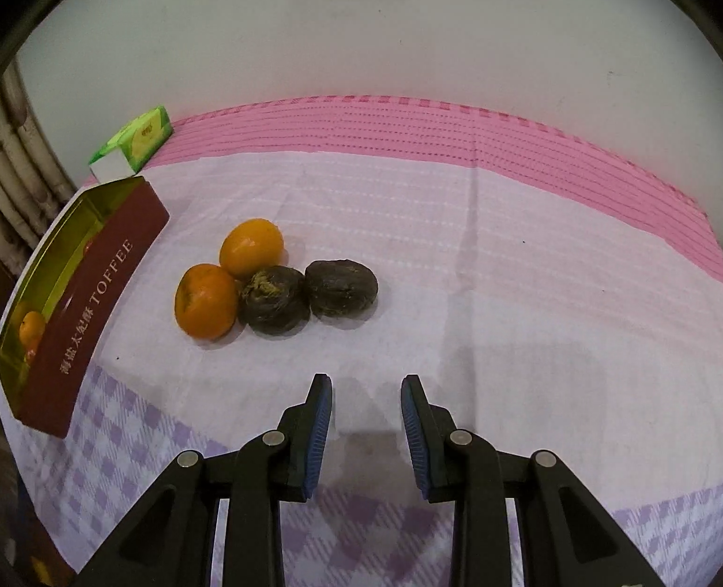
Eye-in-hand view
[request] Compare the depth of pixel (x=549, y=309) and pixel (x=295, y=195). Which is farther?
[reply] pixel (x=295, y=195)
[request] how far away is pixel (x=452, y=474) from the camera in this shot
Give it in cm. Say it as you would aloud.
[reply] six centimetres
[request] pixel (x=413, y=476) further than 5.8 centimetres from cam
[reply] yes
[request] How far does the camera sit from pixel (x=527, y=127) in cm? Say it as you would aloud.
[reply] twenty-seven centimetres
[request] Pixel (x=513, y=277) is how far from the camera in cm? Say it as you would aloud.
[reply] sixteen centimetres
